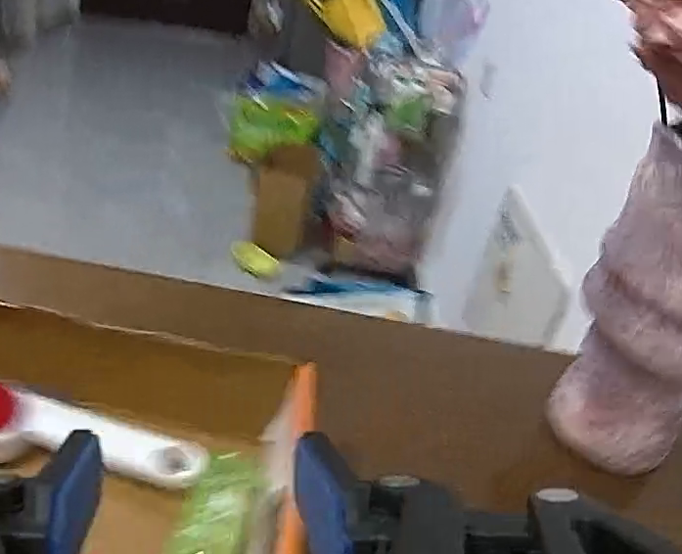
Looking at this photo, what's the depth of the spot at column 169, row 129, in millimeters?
about 3018 millimeters

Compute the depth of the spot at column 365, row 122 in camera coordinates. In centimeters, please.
about 211.0 centimeters

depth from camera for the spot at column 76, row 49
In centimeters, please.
about 379.6 centimeters

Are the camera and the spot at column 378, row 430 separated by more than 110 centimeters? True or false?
false

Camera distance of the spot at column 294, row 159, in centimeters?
about 230.2 centimeters

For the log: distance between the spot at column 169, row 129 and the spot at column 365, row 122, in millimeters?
about 1225 millimeters

